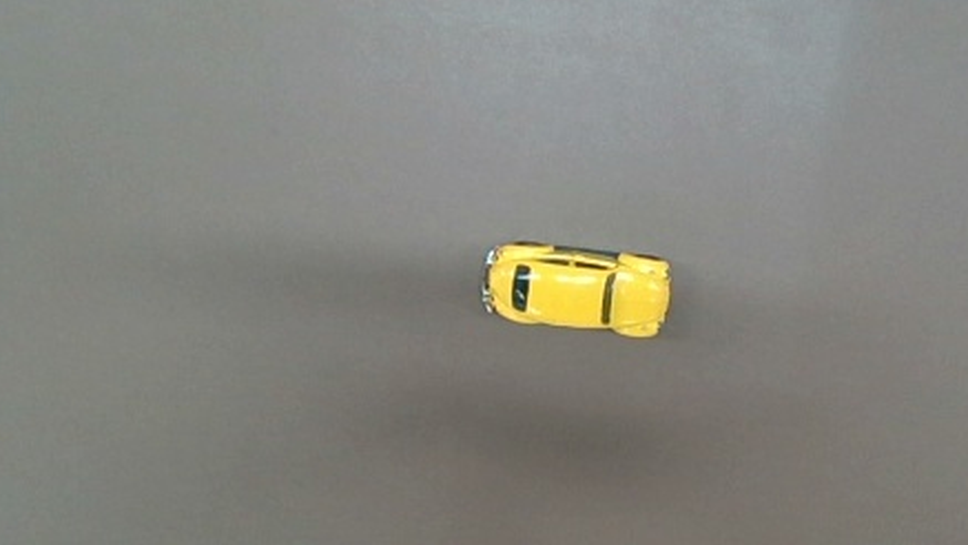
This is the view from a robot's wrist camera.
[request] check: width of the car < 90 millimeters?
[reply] yep
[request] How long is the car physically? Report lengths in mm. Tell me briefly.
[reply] Around 106 millimeters long.
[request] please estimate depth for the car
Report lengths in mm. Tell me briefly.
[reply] The car sits about 484 millimeters away.
